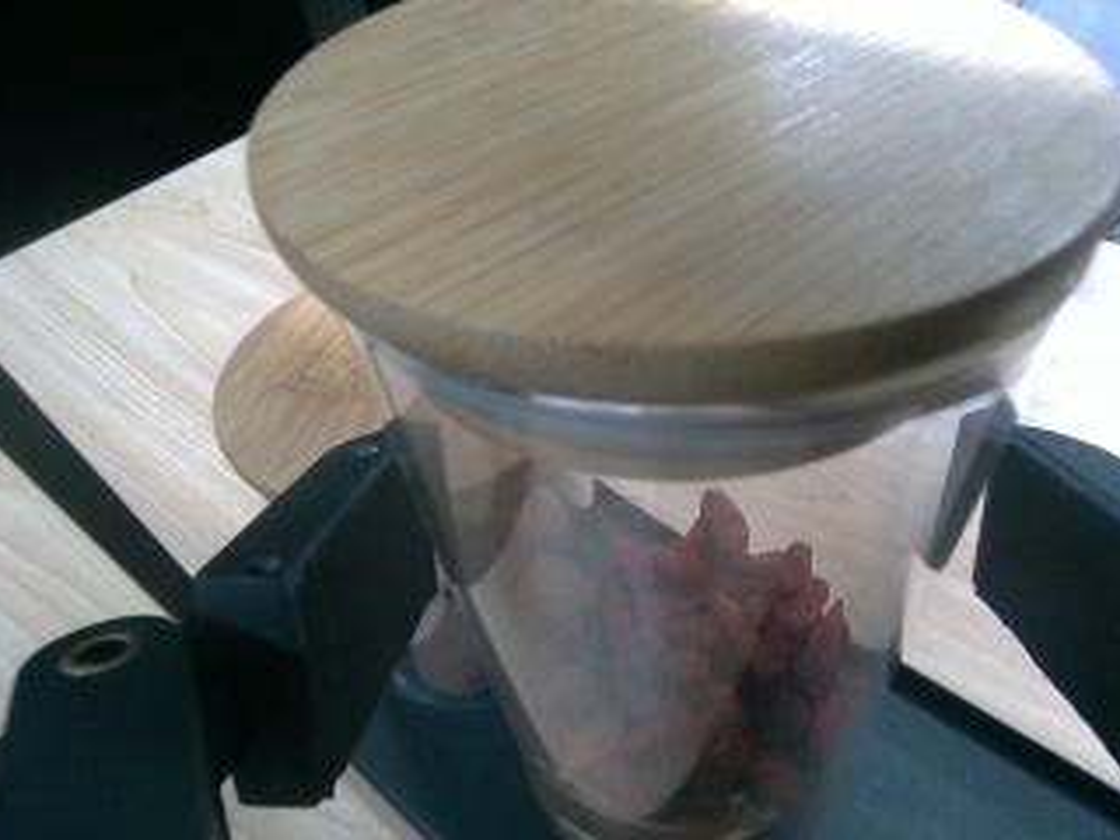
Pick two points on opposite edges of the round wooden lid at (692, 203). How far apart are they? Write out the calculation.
True size ≈ 5.7 cm
Edges: (257, 203), (1111, 203)
Size in the image = 1111 - 257 = 854 px
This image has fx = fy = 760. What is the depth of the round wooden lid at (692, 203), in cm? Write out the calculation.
Distance from the camera = focal length · true size / size in the image = 760 · 5.7 / 854 = 5.1 cm
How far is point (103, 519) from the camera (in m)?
0.171
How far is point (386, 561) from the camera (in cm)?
7.9
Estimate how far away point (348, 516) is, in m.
0.072
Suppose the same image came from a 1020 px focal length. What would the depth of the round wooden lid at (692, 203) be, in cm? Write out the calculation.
Distance from the camera = focal length · true size / size in the image = 1020 · 5.7 / 854 = 6.8 cm
